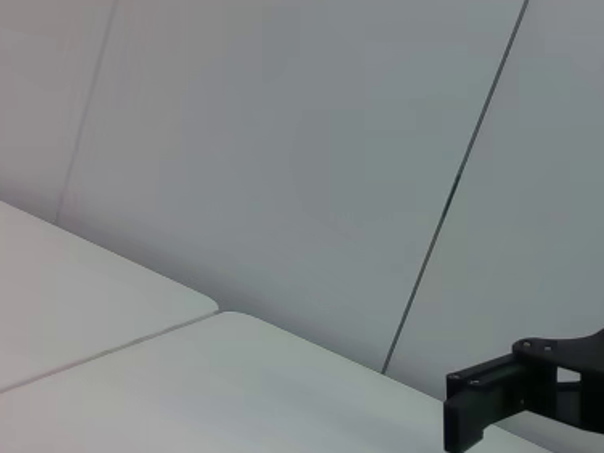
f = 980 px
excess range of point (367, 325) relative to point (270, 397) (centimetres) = 17.0
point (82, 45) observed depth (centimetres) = 102.0
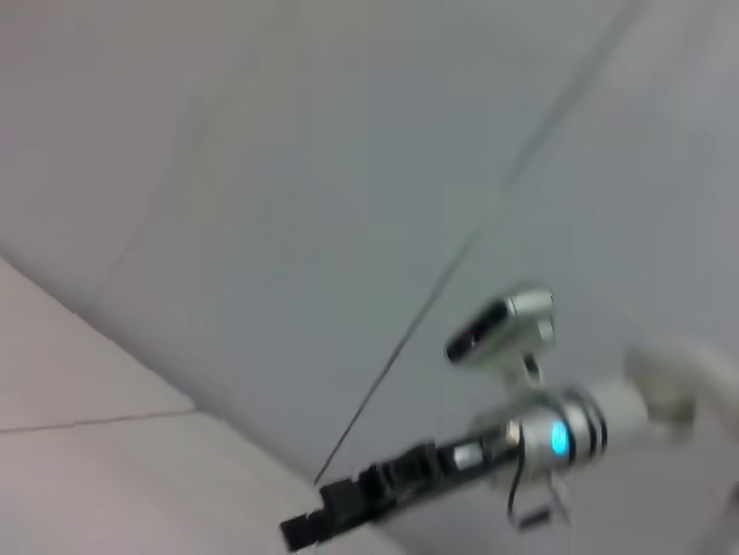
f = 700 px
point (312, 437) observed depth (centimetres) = 86.7
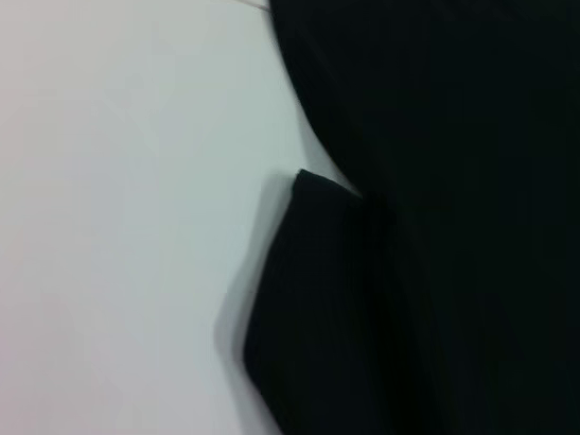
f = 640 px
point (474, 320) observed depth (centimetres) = 28.3
